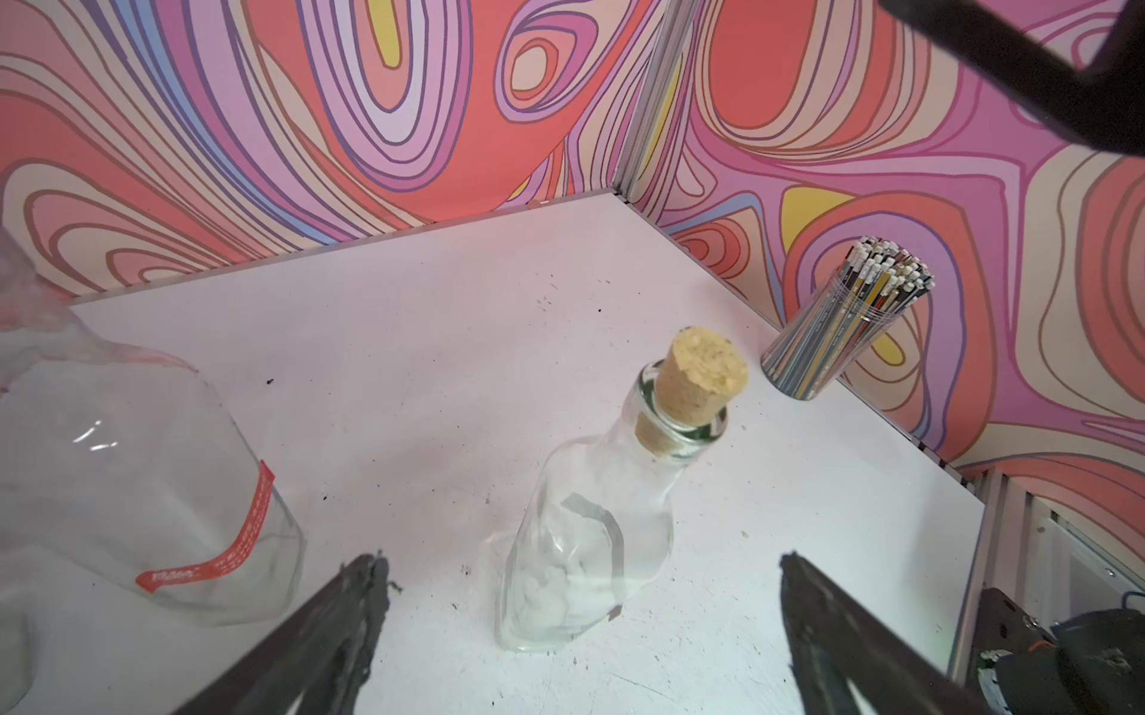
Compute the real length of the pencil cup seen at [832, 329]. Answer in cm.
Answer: approx. 14.4 cm
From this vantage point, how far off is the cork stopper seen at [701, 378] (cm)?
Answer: approx. 10.4 cm
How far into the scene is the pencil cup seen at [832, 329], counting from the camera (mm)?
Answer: approx. 462 mm
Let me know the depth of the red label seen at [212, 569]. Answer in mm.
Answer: approx. 187 mm
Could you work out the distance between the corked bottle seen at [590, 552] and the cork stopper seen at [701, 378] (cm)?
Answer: approx. 10.0 cm
